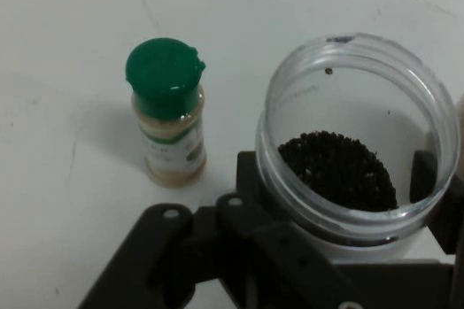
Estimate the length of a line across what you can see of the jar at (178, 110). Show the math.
True size ≈ 3.5 cm
Endpoints: (134, 111), (202, 110)
Size in the image = sqrt((202 - 134)^2 + (111 - 110)^2) = 68 px
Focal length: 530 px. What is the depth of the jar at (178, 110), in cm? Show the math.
Distance from the camera = focal length * true size / size in the image = 530 * 3.5 / 68 = 27.3 cm
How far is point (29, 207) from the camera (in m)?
0.323
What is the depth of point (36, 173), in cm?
33.5
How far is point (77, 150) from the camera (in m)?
0.345
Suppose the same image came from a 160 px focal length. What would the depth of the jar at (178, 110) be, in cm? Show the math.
Distance from the camera = focal length * true size / size in the image = 160 * 3.5 / 68 = 8.2 cm
